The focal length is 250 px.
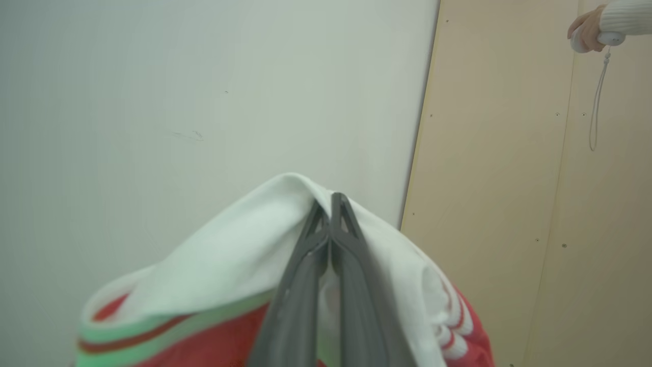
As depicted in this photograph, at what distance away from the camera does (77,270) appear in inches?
15.52

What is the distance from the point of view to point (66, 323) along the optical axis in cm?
39.4

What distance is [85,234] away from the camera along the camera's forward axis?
0.39 m

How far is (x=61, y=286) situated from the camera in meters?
0.38

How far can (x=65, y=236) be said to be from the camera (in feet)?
1.24

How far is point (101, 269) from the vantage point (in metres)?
0.41

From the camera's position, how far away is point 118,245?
404mm

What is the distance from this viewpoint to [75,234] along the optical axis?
0.38 m
